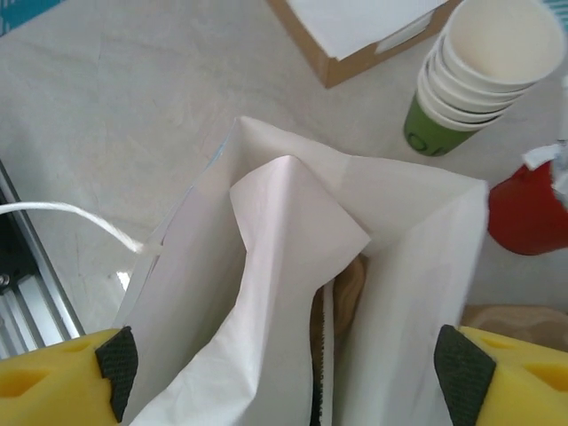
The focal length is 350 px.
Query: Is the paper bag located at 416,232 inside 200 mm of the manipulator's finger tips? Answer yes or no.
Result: yes
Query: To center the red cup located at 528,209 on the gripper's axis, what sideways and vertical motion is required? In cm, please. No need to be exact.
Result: right by 23 cm, down by 7 cm
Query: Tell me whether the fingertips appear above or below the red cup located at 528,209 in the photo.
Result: below
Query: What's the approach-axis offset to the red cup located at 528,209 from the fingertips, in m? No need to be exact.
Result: 0.23 m
